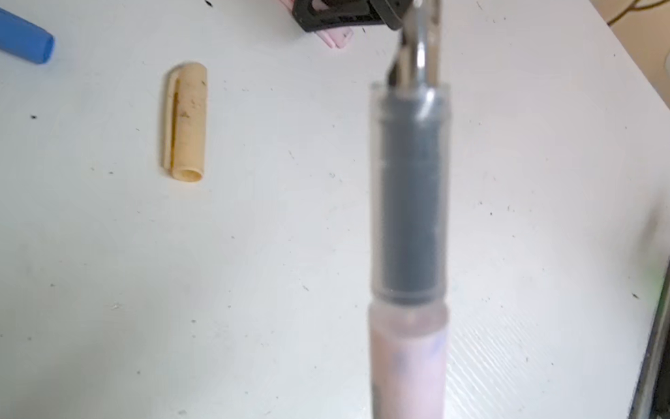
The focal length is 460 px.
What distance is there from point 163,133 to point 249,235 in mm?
61

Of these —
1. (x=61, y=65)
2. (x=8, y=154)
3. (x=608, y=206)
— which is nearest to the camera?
(x=8, y=154)

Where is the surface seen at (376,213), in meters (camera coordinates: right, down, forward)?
(0.006, 0.001, 0.063)

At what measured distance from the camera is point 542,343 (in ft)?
0.93

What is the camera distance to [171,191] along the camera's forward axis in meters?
0.23

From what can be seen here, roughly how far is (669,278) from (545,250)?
16.2 cm

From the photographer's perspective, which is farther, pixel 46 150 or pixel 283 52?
pixel 283 52

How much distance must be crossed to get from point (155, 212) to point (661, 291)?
39.8cm

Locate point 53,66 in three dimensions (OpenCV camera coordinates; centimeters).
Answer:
(-12.1, -5.9, 22.6)

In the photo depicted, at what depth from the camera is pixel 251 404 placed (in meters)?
0.21

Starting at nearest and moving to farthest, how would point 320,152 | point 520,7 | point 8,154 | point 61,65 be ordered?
point 8,154, point 61,65, point 320,152, point 520,7

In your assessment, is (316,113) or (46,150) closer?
(46,150)

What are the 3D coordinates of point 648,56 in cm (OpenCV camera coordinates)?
(41.0, -18.7, 53.9)

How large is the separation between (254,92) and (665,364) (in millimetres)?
355

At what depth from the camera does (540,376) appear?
0.27 m

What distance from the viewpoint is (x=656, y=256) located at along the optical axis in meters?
0.38

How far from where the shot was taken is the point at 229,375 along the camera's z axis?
0.21m

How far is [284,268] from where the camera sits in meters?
0.23

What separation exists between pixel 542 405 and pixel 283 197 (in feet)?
0.65

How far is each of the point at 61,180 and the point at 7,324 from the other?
2.20 inches

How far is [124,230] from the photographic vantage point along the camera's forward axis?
0.697 feet

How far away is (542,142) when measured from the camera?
1.189 feet

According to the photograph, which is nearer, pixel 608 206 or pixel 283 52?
pixel 283 52
